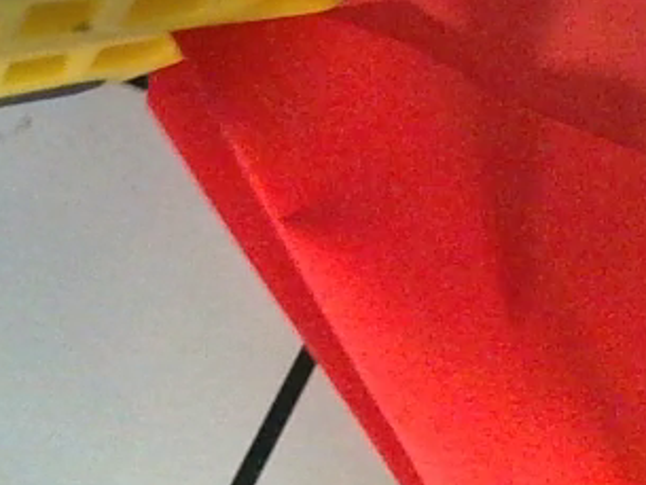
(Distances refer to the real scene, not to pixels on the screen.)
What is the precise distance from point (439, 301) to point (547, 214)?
0.02 metres

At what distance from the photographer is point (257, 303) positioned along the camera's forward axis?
151mm

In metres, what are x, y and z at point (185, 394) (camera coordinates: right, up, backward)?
(-0.024, -0.027, -0.149)

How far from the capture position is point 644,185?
0.14 metres

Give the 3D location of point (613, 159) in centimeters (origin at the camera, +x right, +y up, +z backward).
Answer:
(4.9, 1.4, -13.8)

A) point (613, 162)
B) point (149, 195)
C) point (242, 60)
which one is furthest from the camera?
point (149, 195)

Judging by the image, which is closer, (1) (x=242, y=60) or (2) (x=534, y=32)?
(1) (x=242, y=60)

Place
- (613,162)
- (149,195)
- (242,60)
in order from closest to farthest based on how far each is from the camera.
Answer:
(242,60) → (613,162) → (149,195)

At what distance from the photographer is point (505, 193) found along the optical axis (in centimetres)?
13.5

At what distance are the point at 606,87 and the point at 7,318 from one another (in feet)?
0.39

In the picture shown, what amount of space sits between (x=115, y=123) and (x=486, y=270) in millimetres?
83

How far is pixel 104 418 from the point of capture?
15.2 centimetres

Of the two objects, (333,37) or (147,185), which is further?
(147,185)

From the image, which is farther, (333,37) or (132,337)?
(132,337)

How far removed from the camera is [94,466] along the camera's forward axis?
0.15 meters

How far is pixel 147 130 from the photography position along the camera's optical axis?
0.17 m

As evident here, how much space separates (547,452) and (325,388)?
38 mm

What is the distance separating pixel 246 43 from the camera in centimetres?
11.2

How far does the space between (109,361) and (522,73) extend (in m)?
0.09

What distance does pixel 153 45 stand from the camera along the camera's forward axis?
10.8 centimetres

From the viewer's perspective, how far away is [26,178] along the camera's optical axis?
0.17 m

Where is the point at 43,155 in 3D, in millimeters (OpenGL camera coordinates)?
(-56, 18, -174)

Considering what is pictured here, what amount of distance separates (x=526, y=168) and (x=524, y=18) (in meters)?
0.03
